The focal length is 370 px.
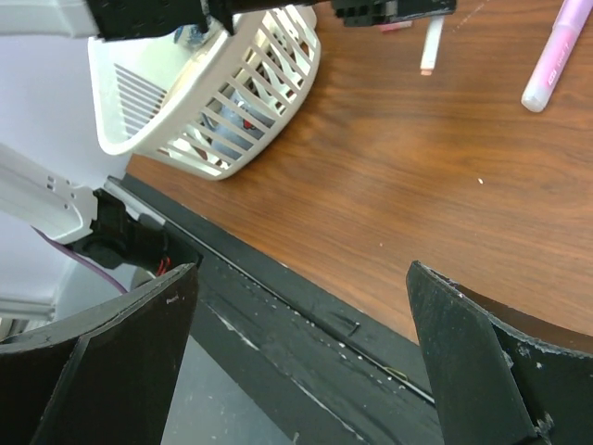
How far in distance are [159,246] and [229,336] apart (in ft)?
0.629

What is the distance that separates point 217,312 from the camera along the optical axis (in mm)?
477

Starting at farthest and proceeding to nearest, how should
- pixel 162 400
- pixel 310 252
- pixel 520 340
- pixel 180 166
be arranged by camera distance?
pixel 180 166, pixel 310 252, pixel 162 400, pixel 520 340

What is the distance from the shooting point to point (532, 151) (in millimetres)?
317

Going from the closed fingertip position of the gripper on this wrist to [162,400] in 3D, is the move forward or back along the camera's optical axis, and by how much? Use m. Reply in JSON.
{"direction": "back", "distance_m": 0.035}

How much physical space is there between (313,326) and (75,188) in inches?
12.91

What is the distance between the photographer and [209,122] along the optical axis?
0.437 m

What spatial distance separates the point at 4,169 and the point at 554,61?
1.714ft

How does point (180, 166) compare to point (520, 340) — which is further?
point (180, 166)

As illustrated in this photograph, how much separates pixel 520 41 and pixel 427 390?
341 mm

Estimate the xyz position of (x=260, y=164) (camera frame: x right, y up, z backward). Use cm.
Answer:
(-6.1, 9.0, -51.5)

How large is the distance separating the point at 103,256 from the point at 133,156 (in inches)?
13.16

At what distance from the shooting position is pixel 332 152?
17.60 inches

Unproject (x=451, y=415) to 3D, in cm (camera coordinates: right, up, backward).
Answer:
(4.3, -5.4, -10.5)

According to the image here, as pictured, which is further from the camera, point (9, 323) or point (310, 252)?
point (9, 323)

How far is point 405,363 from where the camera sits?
33.1cm

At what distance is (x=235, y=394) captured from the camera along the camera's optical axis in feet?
1.390

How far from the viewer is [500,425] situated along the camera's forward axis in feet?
0.258

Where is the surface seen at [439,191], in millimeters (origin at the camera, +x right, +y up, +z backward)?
(133, 36, -356)

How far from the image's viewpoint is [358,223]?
39.9 cm

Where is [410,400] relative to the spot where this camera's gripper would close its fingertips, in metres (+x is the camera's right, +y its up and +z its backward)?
(0.095, -0.134, -0.168)

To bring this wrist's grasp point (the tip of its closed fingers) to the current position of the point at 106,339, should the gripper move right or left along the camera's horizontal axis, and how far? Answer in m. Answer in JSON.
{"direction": "left", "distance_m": 0.044}

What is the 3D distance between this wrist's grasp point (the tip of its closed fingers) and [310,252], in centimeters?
27.5

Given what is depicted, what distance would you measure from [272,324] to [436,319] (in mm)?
328

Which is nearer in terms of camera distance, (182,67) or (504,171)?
(504,171)

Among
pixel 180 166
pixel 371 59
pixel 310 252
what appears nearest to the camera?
pixel 310 252

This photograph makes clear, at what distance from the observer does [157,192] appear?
25.73 inches
